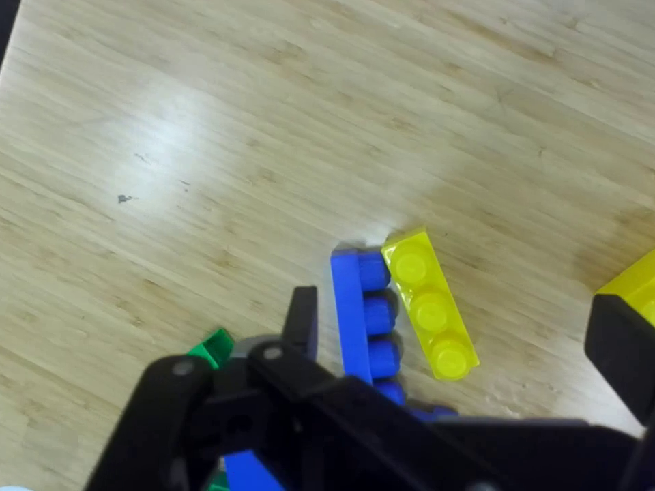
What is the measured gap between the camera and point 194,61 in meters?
0.369

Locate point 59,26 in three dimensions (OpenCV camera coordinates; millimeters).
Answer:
(-196, -162, 388)

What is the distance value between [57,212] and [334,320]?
0.769 feet

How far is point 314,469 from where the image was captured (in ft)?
0.322

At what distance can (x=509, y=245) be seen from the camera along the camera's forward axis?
0.337 metres

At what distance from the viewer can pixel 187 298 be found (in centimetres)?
39.5

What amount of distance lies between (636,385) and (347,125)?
0.866 ft

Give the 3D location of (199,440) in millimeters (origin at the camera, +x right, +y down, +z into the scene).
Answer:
(-28, 42, 111)

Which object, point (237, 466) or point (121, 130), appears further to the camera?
point (121, 130)

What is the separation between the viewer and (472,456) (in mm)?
74

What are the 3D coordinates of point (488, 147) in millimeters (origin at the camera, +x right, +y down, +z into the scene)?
(109, -66, 332)

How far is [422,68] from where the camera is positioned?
1.099 feet

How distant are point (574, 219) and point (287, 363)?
28.0cm

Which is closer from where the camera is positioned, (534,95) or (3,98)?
(534,95)

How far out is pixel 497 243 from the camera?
1.110ft

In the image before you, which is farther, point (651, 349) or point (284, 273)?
point (284, 273)

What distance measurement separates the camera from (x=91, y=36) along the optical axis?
1.259 ft

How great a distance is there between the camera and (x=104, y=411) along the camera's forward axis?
16.91 inches

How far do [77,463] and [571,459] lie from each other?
465 mm

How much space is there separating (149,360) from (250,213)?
0.487 ft

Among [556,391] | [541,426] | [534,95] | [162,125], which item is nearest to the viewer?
[541,426]

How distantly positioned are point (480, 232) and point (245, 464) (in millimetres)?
231

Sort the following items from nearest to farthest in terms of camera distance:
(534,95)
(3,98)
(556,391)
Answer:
(534,95), (556,391), (3,98)
